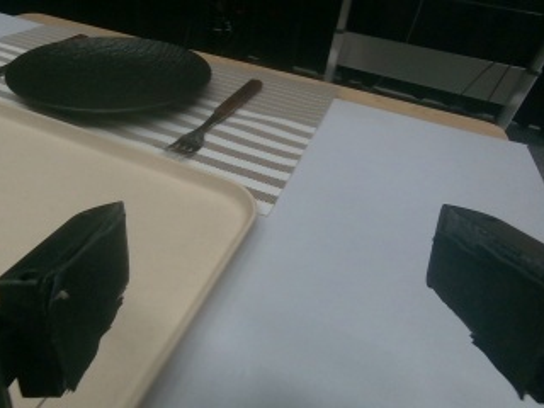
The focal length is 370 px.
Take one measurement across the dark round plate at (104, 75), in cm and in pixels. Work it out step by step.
Physical size: about 20.3 cm
Opposite edges: (5, 74), (209, 74)
Size in pixels = 209 - 5 = 204 px
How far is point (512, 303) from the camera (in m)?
0.069
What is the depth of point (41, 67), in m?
0.401
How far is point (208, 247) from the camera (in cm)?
23.8
